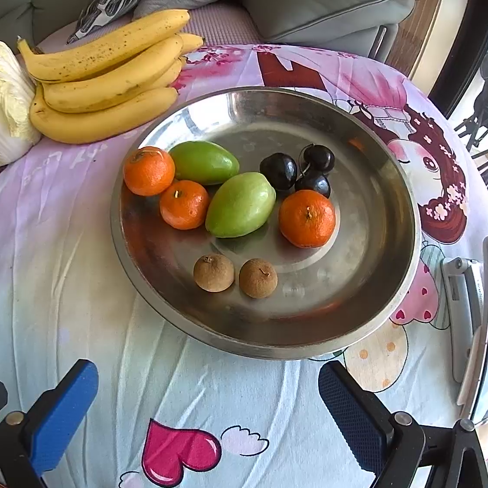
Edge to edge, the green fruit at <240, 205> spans 2.1 in.
